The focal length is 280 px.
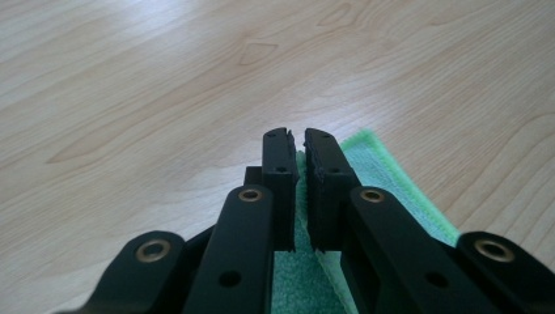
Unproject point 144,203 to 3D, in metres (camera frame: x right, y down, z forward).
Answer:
(-0.070, 0.025, 0.150)

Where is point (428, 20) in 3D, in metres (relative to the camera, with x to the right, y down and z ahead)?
(0.119, -0.106, 0.219)

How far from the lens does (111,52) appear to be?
7.25 inches

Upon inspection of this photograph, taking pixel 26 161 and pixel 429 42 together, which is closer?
pixel 26 161

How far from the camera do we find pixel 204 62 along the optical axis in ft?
0.61

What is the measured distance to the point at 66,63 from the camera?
17.8cm

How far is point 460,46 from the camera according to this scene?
0.694ft

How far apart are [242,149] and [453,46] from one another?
0.18 m

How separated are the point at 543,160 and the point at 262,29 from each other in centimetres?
20.5

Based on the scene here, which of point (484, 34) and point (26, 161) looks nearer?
point (26, 161)

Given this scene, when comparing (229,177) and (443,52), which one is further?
(443,52)

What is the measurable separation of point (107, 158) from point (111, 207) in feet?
0.09

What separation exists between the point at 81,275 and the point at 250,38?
0.17 m

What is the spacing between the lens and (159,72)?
0.18 m

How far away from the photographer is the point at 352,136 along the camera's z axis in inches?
6.83

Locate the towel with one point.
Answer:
(386, 177)

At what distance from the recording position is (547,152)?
183mm

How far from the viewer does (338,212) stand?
0.286ft
